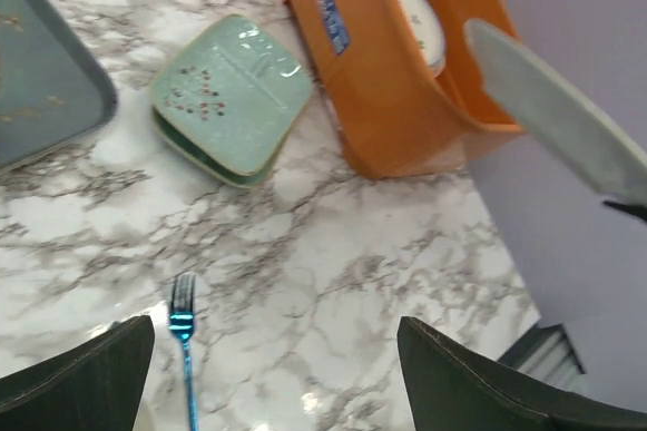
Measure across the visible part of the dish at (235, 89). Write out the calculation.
Actual span ≈ 13.6 cm
Edge pixels: (184, 50), (286, 134)
Span in pixels = √((286 − 184)² + (134 − 50)²) = 132 px
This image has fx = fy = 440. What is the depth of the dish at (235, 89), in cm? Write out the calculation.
Depth = focal length × actual span ÷ span in pixels = 440 × 13.6 ÷ 132 = 45.3 cm
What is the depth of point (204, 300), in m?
0.418
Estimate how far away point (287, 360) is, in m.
0.448
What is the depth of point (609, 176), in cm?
27.7
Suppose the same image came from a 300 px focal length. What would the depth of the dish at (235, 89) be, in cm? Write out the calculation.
Depth = focal length × actual span ÷ span in pixels = 300 × 13.6 ÷ 132 = 30.9 cm
